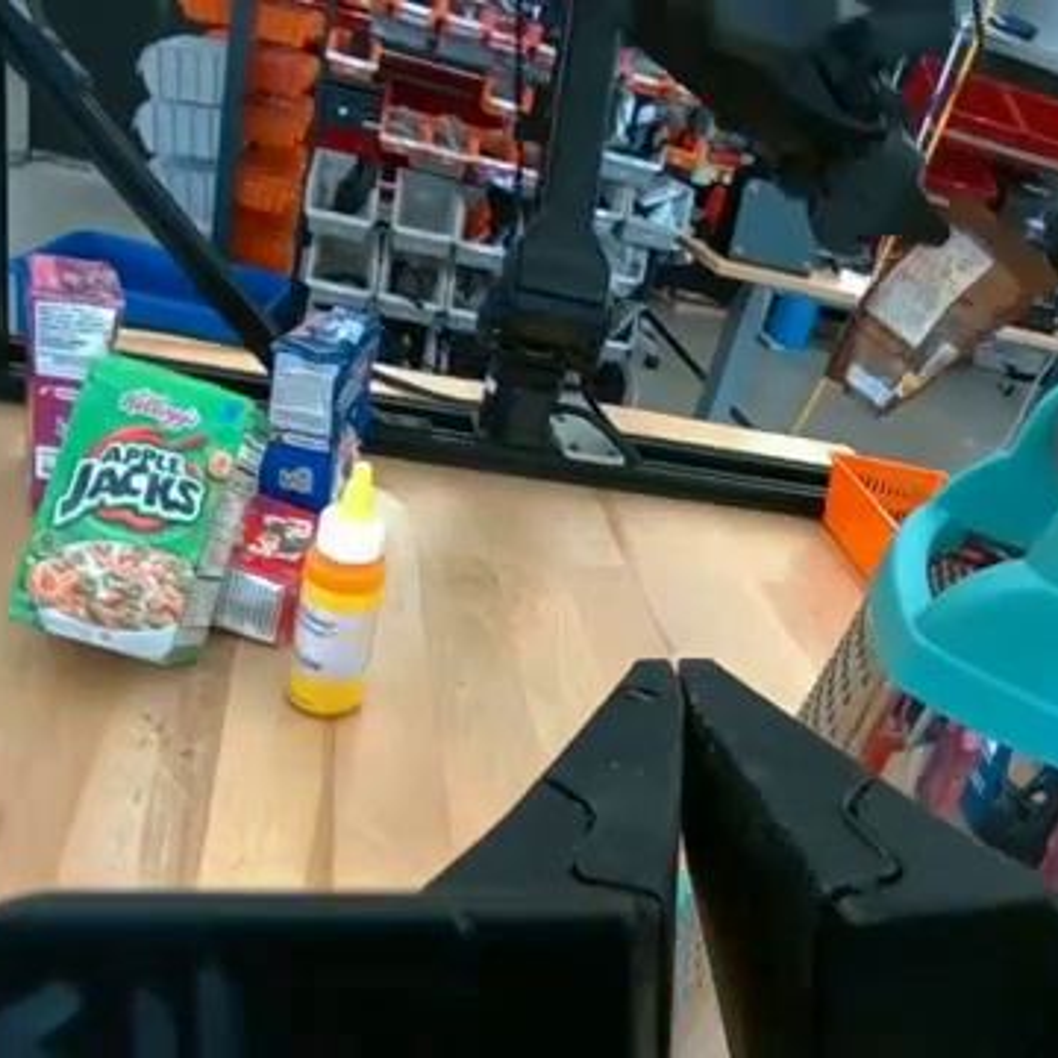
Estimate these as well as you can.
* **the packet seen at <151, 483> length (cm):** 11.9
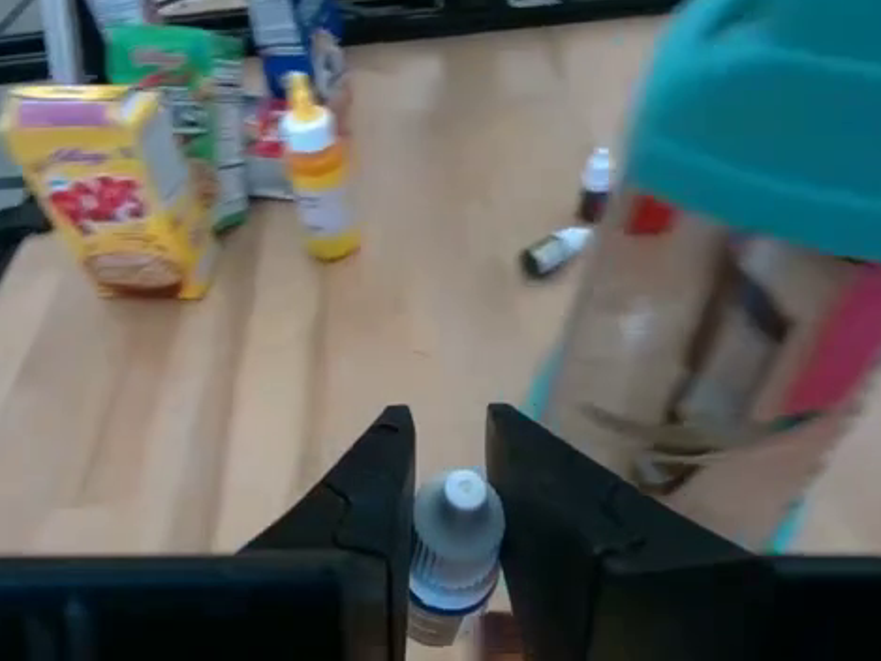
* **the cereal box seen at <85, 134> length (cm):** 12.8
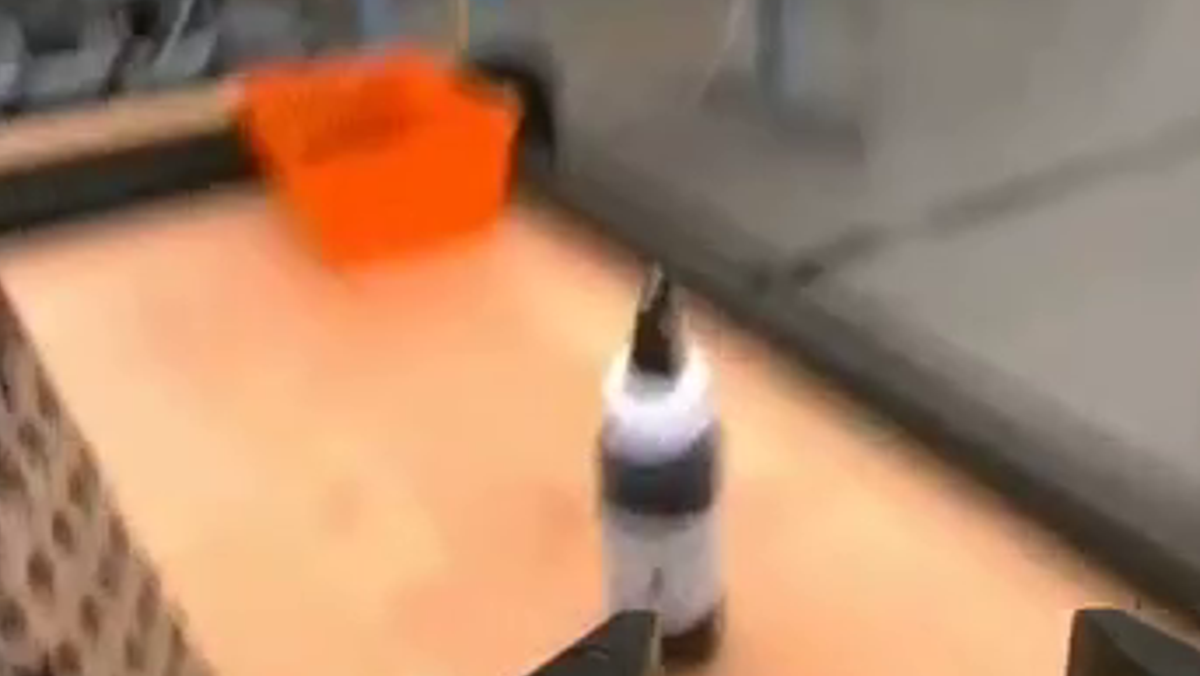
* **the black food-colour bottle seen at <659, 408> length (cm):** 11.2
